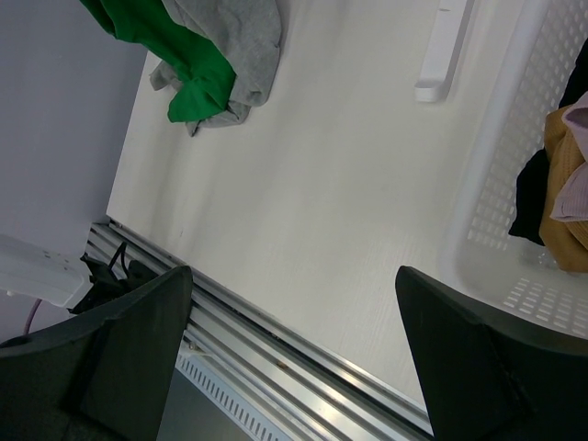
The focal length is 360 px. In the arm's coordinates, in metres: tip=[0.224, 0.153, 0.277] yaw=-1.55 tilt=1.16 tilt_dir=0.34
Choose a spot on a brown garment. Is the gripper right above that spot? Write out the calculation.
Brown garment: pixel (566, 239)
Going straight down, the gripper lands at: (453, 281)
Gap right in the picture ≈ 0.097 m
Gap up in the picture ≈ 0.029 m
Picture right, in the arm's axes = (cos(yaw), sin(yaw)) = (cos(-1.55), sin(-1.55)) = (0.021, -1.000)
Picture up, in the arm's axes = (-sin(yaw), cos(yaw)) = (1.000, 0.021)
Move = gap right × picture right + gap up × picture up = 0.097 × (0.021, -1.000) + 0.029 × (1.000, 0.021) = (0.031, -0.096) m
Goal = tip + move = (0.224, 0.153) + (0.031, -0.096) = (0.255, 0.057) m
Distance to move = √(0.031² + (-0.096)²) = 0.101 m
Lined up (within 0.02 m)? 0.101 ≥ 0.02, so no
